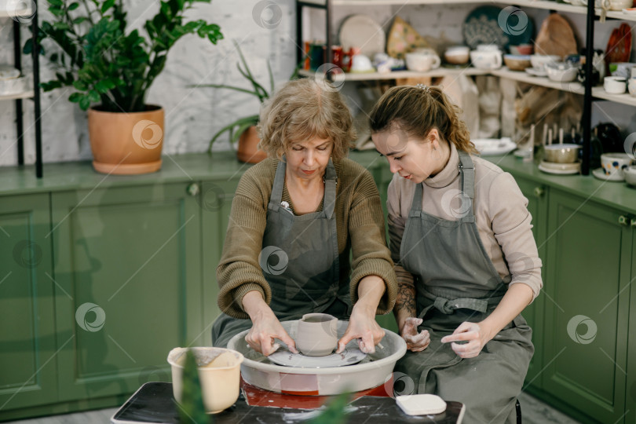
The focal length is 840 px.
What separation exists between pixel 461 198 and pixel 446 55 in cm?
188

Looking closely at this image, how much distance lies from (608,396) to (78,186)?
2.08 m

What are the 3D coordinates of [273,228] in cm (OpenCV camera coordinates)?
(-12, 4, 229)

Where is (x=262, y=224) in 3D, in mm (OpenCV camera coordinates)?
(-146, 32, 2229)

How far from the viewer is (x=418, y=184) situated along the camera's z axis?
2.30 metres

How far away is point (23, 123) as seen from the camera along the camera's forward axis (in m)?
3.48

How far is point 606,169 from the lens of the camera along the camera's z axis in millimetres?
3139

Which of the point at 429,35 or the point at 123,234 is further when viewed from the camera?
the point at 429,35

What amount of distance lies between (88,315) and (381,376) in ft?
5.72

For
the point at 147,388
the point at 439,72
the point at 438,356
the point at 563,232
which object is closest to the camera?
the point at 147,388

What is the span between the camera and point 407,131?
2113 mm

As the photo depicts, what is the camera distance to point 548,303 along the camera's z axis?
3223 millimetres

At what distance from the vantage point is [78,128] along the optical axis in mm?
3572

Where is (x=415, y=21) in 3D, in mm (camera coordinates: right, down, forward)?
(460, -895, 3969)

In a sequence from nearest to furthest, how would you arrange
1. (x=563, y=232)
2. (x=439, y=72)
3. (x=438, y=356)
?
(x=438, y=356) → (x=563, y=232) → (x=439, y=72)

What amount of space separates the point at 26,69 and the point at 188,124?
2.33 feet

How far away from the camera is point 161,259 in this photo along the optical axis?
3.35 metres

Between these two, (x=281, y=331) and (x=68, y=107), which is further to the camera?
(x=68, y=107)

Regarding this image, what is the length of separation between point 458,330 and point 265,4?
7.15 ft

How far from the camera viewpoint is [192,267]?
3391 millimetres

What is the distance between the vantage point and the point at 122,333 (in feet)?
11.0

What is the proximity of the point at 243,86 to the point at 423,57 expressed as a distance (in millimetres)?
817
